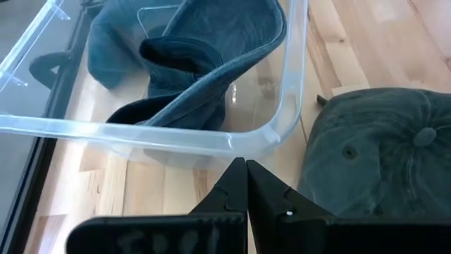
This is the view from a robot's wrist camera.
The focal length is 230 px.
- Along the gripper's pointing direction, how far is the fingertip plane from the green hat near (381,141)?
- 2.4 in.
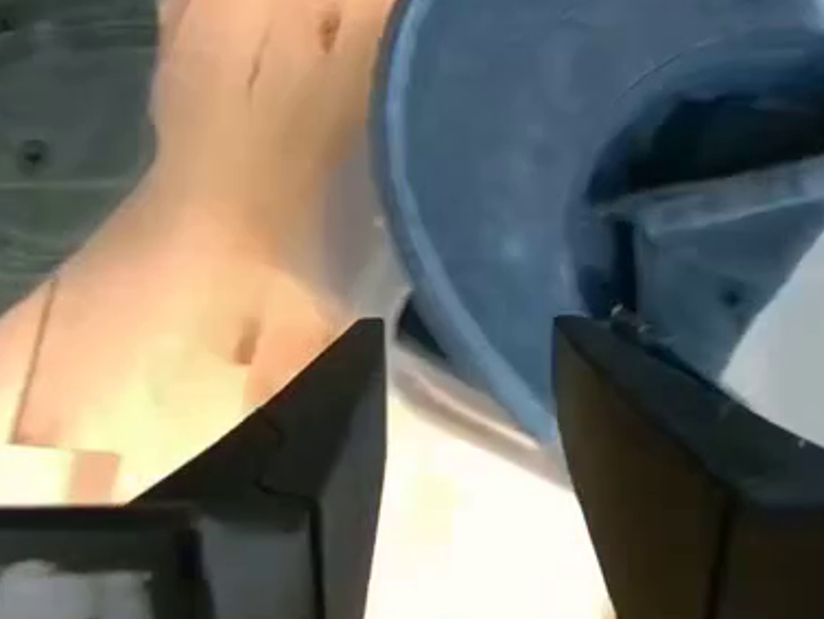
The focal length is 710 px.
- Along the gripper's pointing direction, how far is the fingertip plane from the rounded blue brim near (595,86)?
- 3.8 in.
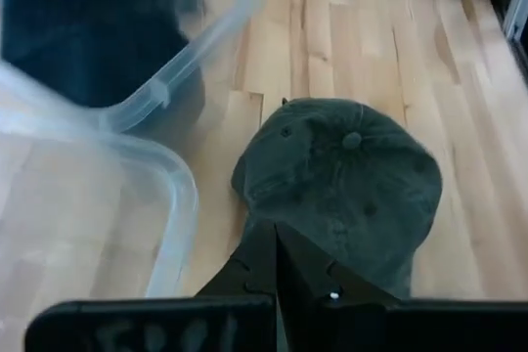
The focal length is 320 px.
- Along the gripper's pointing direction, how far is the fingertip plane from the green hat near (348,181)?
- 7.0 in.
